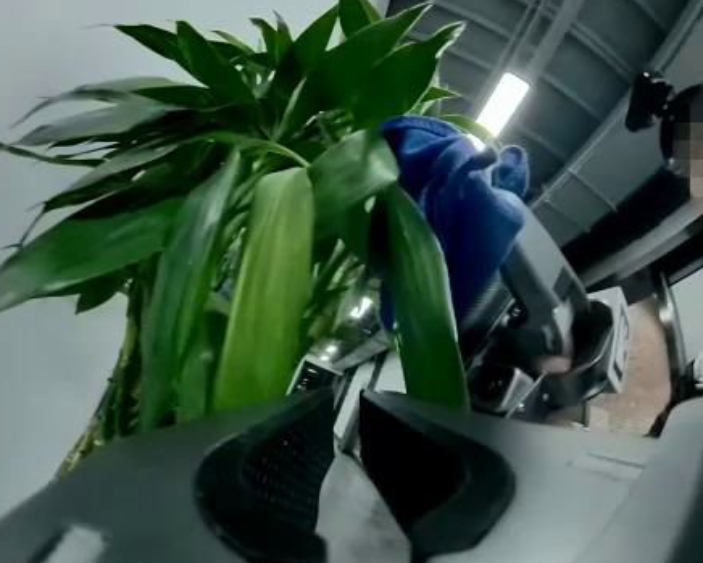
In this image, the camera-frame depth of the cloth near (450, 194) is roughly 3.9 inches.
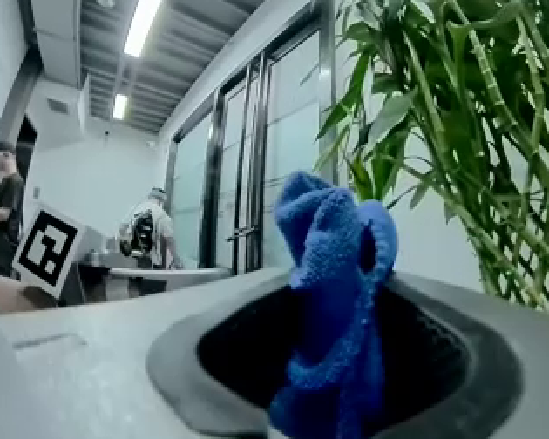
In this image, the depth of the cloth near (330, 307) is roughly 3.7 inches.
